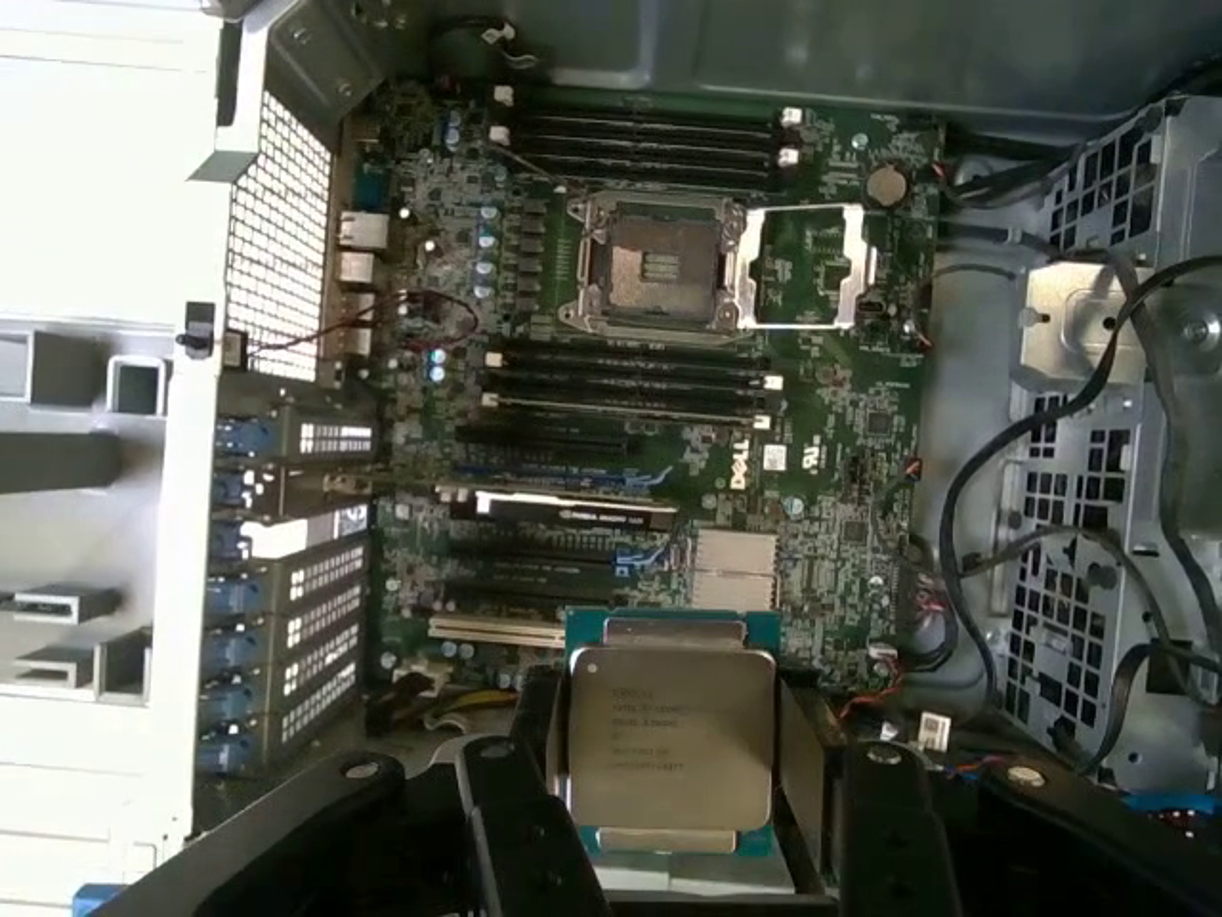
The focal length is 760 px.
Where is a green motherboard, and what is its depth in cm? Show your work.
Position in the image: (646, 358)
Edges: (366, 378), (919, 408)
Apparent span = sqrt((919 - 366)^2 + (408 - 378)^2) = 554 px
Real span: about 29.4 cm
Distance = focal length * real span / apparent span = 760 * 29.4 / 554 = 40.3 cm
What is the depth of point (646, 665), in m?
0.157
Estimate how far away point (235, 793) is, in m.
0.282
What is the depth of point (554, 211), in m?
0.397
